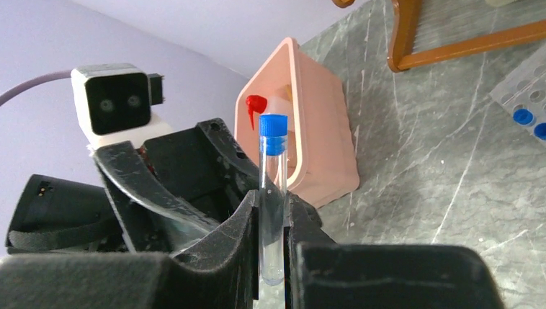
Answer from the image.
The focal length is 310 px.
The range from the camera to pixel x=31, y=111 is 75.5 cm.
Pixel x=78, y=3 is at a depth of 83.8 cm.
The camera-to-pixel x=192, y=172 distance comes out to 22.4 cm.
